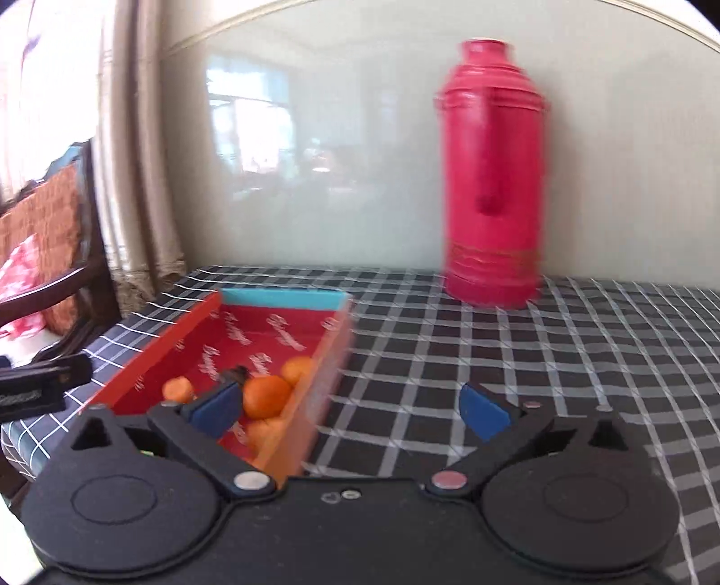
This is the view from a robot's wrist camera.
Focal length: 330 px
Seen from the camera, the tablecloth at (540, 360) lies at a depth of 30.5 cm.
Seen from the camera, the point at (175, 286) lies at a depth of 57.8 cm.
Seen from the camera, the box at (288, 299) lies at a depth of 37.3 cm.
